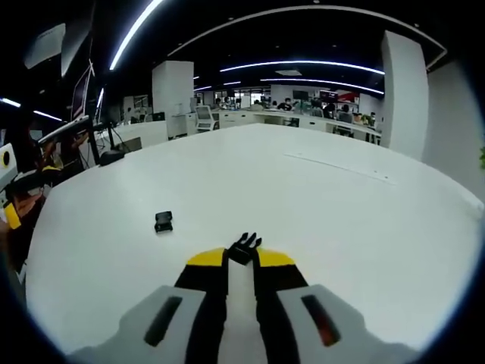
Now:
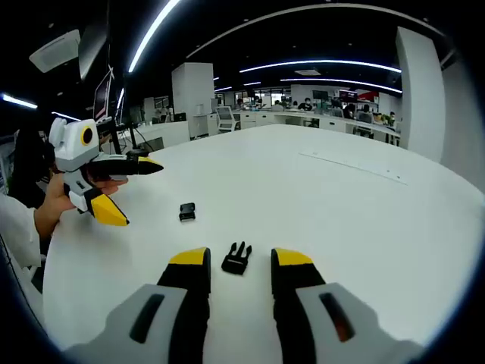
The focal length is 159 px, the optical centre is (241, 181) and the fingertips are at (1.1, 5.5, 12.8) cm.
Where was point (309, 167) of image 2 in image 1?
[295, 168]
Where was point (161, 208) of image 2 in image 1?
[135, 217]
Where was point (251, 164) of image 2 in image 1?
[232, 166]
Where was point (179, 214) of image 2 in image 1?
[155, 224]
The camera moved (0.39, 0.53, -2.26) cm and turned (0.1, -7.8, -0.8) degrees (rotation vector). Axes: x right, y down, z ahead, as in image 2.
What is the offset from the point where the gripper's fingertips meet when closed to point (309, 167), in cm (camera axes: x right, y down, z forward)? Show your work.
Same point in image 1: (295, 168)
Lens distortion: too large to triangulate
Estimated depth ≈ 31.0 cm
Right of the camera ≈ 14.2 cm
Down from the camera ≈ -2.9 cm
From the fingertips = (right, down, depth) − fingertips = (14.2, -2.9, 31.0) − (1.1, 5.5, 12.8) = (13.1, -8.4, 18.2) cm
Between the fingers? no
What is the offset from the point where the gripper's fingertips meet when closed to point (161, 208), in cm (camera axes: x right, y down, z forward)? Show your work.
Same point in image 1: (135, 217)
Lens distortion: too large to triangulate
Estimated depth ≈ 20.4 cm
Right of the camera ≈ -11.5 cm
Down from the camera ≈ 3.9 cm
From the fingertips = (right, down, depth) − fingertips = (-11.5, 3.9, 20.4) − (1.1, 5.5, 12.8) = (-12.6, -1.6, 7.6) cm
Between the fingers? no
